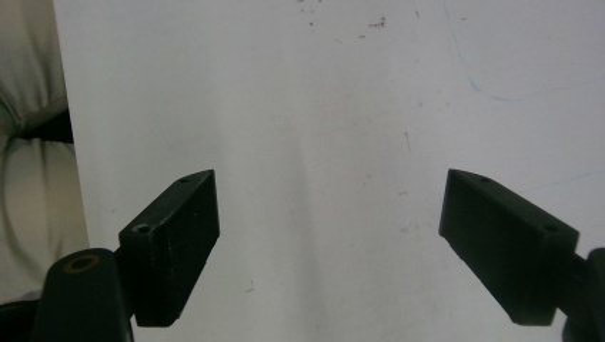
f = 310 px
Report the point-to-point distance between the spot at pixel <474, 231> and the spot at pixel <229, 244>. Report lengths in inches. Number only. 6.6
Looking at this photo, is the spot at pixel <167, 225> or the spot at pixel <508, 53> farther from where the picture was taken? spot at pixel <508, 53>
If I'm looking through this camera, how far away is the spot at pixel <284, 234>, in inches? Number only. 8.7
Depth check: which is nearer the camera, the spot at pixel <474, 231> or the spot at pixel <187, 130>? spot at pixel <474, 231>
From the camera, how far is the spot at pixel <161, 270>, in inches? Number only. 2.8
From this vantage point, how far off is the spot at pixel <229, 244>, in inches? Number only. 8.6
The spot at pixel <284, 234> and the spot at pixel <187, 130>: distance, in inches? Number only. 4.1
